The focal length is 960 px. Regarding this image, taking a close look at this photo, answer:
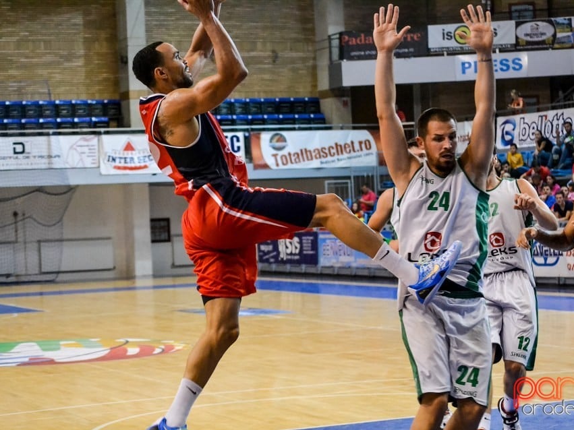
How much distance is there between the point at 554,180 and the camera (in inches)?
770

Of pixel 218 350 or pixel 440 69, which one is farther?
pixel 440 69

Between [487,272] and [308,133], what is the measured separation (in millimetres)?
21162

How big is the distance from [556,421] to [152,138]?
141 inches

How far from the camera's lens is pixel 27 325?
1553 centimetres

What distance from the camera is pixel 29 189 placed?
91.0ft

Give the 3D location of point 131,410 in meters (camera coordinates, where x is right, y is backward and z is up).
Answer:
(-1.29, -7.99, -1.63)

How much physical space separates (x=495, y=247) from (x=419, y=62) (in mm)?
21574

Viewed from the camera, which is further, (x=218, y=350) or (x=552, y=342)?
(x=552, y=342)

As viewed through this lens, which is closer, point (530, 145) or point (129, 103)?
point (530, 145)

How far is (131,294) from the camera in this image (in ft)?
72.2

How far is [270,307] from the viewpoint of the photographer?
1719 cm

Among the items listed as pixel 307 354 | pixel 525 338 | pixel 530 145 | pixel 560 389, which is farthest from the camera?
pixel 530 145

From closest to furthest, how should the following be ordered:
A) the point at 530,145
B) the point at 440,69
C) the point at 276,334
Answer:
the point at 276,334, the point at 530,145, the point at 440,69

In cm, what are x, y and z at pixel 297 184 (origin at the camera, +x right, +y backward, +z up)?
(34, -3048, 98)

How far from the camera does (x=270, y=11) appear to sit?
102ft

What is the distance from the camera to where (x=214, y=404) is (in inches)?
322

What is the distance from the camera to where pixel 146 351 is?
38.8 ft

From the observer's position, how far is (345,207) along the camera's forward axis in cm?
523

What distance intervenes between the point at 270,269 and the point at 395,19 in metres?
22.0

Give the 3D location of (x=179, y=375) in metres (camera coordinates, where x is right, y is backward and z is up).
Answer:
(-1.11, -9.92, -1.65)

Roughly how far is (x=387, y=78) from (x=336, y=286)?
16.5 meters

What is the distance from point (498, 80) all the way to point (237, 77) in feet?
83.7
